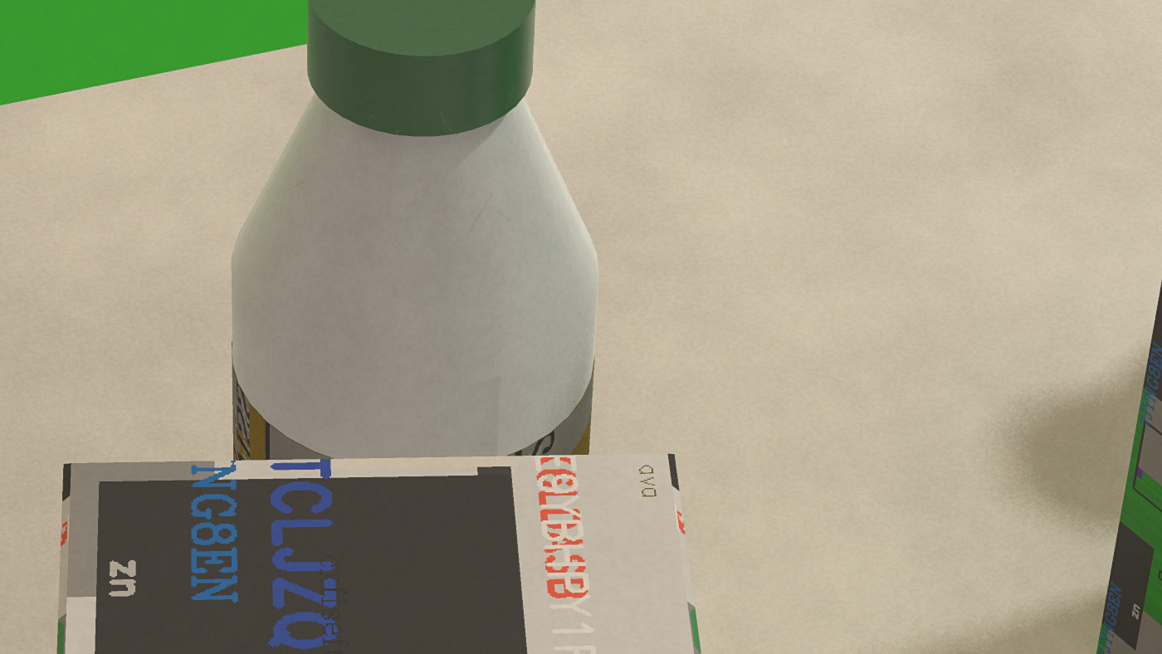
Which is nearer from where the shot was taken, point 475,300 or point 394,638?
point 394,638

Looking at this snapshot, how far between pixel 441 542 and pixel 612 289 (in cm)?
34.4

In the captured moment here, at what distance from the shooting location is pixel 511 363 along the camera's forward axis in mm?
550

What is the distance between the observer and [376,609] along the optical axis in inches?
15.08

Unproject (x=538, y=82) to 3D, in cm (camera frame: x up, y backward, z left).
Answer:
(4.6, -77.9, 0.8)

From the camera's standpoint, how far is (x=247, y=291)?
0.557 metres

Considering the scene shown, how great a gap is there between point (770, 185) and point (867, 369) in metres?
0.054

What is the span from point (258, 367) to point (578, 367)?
0.044 m

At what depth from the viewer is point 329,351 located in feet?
1.798

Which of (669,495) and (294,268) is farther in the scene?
(294,268)

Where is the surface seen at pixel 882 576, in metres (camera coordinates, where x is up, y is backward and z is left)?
(-0.041, -0.679, -0.050)

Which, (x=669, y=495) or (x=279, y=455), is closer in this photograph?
(x=669, y=495)

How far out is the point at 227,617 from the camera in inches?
15.02

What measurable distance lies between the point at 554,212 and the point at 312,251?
3.3cm

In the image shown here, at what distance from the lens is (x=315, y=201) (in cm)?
54.5

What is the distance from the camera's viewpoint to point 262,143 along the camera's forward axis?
0.761 m

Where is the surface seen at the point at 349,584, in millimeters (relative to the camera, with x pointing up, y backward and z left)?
(-24, -386, 22)

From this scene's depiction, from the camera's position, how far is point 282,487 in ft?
1.297

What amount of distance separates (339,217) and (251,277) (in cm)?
2.0

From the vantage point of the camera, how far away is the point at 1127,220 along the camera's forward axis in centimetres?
75.5

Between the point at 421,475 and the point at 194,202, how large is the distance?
35.5 cm
